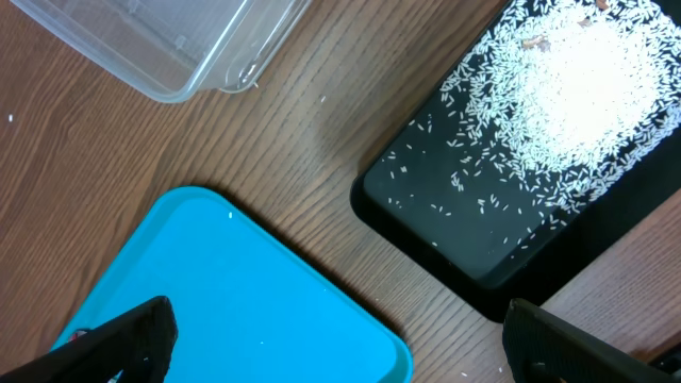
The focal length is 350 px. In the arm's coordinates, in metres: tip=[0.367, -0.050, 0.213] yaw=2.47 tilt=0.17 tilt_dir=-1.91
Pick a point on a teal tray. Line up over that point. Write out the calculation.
Teal tray: at (272, 328)
Where the gripper would land: (352, 162)
Gap right in the image ~ -0.080 m
Gap up in the image ~ -0.176 m
Image right, in the arm's axes = (cos(yaw), sin(yaw)) = (cos(2.47), sin(2.47)) = (-0.783, 0.622)
Image up, in the arm's axes = (-sin(yaw), cos(yaw)) = (-0.622, -0.783)
Move = gap right * image right + gap up * image up = -0.080 * (-0.783, 0.622) + (-0.176) * (-0.622, -0.783) = (0.172, 0.088) m
New position = tip + move = (0.367, -0.050) + (0.172, 0.088) = (0.539, 0.038) m
Length of the move = sqrt(0.172**2 + 0.088**2) = 0.193 m
Lined up already (within 0.02 m)? 0.193 >= 0.02, so no
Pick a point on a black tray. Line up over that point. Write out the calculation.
Black tray: at (491, 277)
Where the gripper would land: (352, 162)
Gap right in the image ~ 0.132 m
Gap up in the image ~ -0.106 m
Image right, in the arm's axes = (cos(yaw), sin(yaw)) = (cos(2.47), sin(2.47)) = (-0.783, 0.622)
Image up, in the arm's axes = (-sin(yaw), cos(yaw)) = (-0.622, -0.783)
Move = gap right * image right + gap up * image up = 0.132 * (-0.783, 0.622) + (-0.106) * (-0.622, -0.783) = (-0.037, 0.165) m
New position = tip + move = (0.367, -0.050) + (-0.037, 0.165) = (0.330, 0.115) m
Length of the move = sqrt((-0.037)**2 + 0.165**2) = 0.169 m
Lined up already (within 0.02 m)? 0.169 >= 0.02, so no
